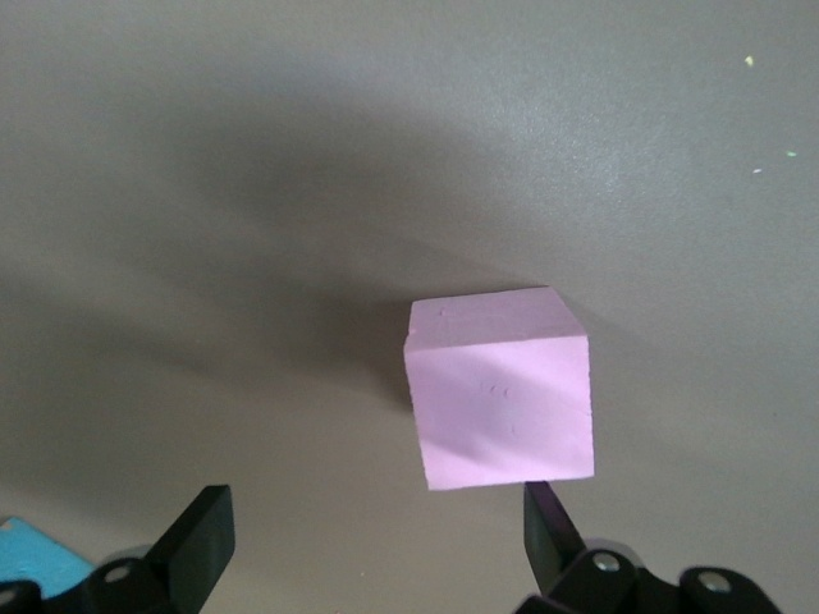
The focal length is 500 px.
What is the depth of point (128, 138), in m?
0.212
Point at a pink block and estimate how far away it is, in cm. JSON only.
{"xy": [495, 361], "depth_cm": 17.0}
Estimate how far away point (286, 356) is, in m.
0.240
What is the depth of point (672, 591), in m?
0.101
